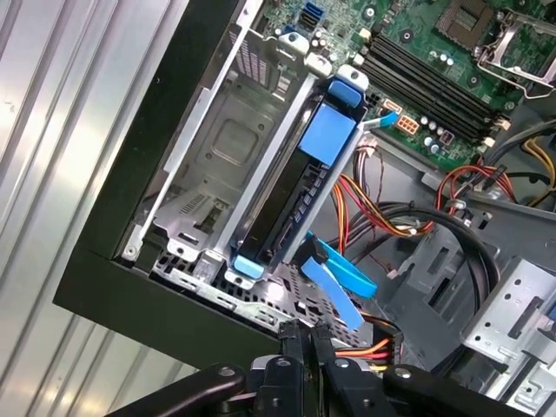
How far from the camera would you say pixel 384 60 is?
0.305 m

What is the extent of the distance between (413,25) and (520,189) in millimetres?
199

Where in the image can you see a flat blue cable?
[338,278]

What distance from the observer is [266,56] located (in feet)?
0.667

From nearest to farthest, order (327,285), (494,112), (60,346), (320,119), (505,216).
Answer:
(320,119), (327,285), (505,216), (494,112), (60,346)

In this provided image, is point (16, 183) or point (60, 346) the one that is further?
point (60, 346)

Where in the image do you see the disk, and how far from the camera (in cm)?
(291, 204), 19.1 cm

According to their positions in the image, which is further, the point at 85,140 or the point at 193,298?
the point at 85,140

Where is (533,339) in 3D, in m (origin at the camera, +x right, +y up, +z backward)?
(0.155, -0.077, -0.206)

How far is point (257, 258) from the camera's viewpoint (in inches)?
7.66

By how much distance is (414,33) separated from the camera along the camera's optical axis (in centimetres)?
30.6

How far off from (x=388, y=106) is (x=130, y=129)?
0.767ft

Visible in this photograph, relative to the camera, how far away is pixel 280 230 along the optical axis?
0.194 metres

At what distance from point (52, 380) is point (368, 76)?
17.76 inches

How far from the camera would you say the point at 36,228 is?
13.28 inches

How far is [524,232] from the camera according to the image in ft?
0.805

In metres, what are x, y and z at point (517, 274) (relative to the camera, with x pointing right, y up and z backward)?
(0.138, -0.035, -0.197)

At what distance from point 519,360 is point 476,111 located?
217 mm

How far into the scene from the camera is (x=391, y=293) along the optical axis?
364 mm
